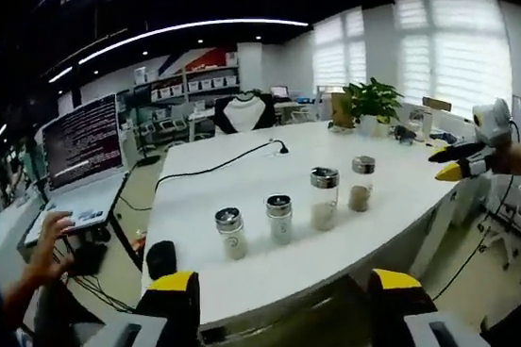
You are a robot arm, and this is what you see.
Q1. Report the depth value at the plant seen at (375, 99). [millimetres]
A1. That's 1015 millimetres.

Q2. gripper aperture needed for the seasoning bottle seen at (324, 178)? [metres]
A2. Roughly 0.048 metres.

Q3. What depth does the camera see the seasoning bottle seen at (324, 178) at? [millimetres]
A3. Roughly 348 millimetres.

